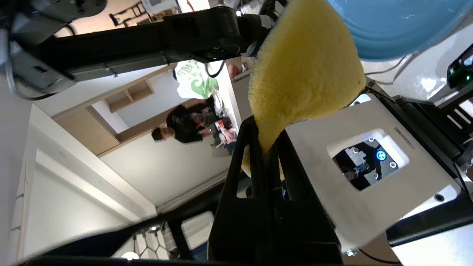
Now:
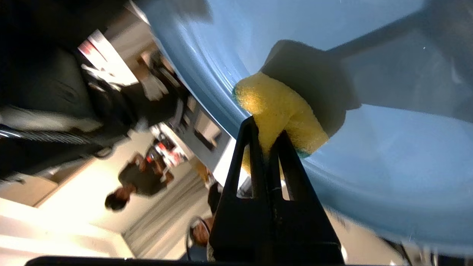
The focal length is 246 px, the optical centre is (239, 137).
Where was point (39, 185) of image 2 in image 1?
[107, 138]
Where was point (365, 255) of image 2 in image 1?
[424, 167]
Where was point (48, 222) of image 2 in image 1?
[103, 173]
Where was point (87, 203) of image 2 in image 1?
[136, 167]
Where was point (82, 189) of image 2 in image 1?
[136, 153]
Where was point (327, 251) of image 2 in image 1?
on the gripper
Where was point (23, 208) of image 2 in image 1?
[89, 155]
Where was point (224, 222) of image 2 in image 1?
on the gripper
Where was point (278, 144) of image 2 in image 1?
on the gripper
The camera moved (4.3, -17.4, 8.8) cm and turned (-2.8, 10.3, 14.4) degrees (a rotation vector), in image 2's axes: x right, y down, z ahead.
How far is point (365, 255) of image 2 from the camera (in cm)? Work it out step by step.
Same point in image 1: (424, 167)
Lens distortion: small
With the camera's turn undone = (424, 167) rotated by (2.8, -10.3, -14.4) degrees = (363, 116)
Disparity in y = 116 - 255 = -139 px
Pixels from centre = 116 - 137 = -21 px
Depth = (focal length × move down - pixels from centre × move ahead) / disparity = (246 × (-17.4) - (-21) × 8.8) / (-139) = (-4280.4 - (-184.8)) / (-139) = -4095.6 / (-139) = 29.5 cm
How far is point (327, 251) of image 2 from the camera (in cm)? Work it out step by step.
Same point in image 1: it moves with the camera, so can't triangulate
Estimated depth ≈ 7.0 cm
